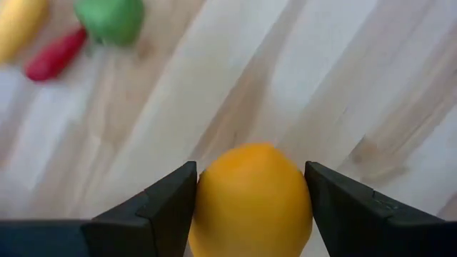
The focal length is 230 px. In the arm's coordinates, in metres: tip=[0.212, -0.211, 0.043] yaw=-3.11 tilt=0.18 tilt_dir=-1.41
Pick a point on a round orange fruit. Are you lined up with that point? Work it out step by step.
Round orange fruit: pixel (251, 203)
Going straight down, the gripper lands at: (251, 170)
Offset right in the picture ≈ -0.002 m
Offset up in the picture ≈ -0.004 m
Picture right, in the arm's axes = (cos(yaw), sin(yaw)) = (cos(-3.11), sin(-3.11)) = (-1.000, -0.032)
Picture up, in the arm's axes = (-sin(yaw), cos(yaw)) = (0.032, -1.000)
Move = offset right × picture right + offset up × picture up = -0.002 × (-1.000, -0.032) + (-0.004) × (0.032, -1.000) = (0.002, 0.004) m
New position = tip + move = (0.212, -0.211) + (0.002, 0.004) = (0.214, -0.207) m
Distance to move = √(0.002² + 0.004²) = 0.004 m
Lined up (within 0.02 m)? 0.004 < 0.02, so yes
